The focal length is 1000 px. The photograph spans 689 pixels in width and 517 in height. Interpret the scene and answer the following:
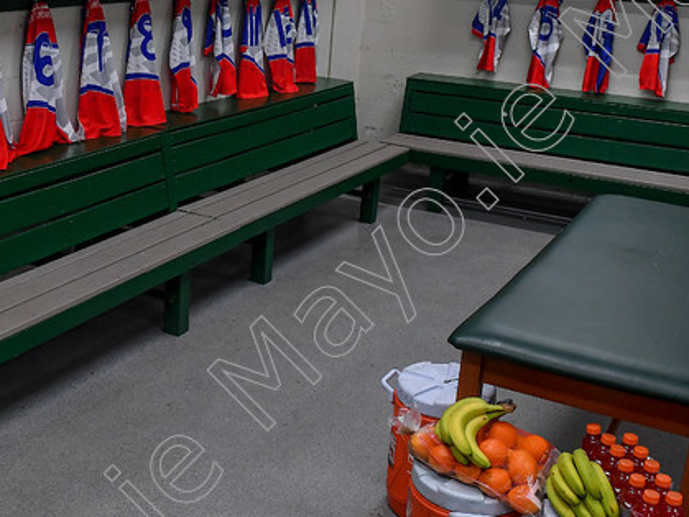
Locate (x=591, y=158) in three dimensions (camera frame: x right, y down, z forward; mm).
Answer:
(1536, -628, 6564)

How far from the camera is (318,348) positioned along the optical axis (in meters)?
4.48

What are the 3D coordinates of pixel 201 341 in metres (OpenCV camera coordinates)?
(-0.64, 0.37, 4.40)

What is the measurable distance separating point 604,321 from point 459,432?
57 centimetres

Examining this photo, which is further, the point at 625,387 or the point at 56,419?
the point at 56,419

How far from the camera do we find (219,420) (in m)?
3.72

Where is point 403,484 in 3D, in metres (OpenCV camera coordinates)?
(0.18, 0.70, 3.15)

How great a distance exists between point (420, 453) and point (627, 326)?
0.69 m

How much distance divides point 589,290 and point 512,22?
164 inches

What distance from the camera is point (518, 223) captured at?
21.7 feet

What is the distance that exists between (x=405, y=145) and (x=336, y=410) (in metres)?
3.02

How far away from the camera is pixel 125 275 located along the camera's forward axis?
3.88m

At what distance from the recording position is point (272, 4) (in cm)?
609

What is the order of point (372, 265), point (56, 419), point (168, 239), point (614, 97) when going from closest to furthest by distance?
1. point (56, 419)
2. point (168, 239)
3. point (372, 265)
4. point (614, 97)

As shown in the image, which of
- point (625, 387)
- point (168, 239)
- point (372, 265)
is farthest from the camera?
point (372, 265)

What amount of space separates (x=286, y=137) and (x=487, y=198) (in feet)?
5.77

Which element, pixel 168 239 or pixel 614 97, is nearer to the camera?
pixel 168 239

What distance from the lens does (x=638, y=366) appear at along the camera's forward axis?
2.61m

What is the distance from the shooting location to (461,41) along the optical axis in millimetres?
7007

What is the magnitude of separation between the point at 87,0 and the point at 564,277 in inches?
100

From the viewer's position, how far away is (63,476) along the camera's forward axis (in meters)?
3.24

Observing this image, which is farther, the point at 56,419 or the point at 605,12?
the point at 605,12

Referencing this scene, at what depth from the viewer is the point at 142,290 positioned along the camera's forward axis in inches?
157
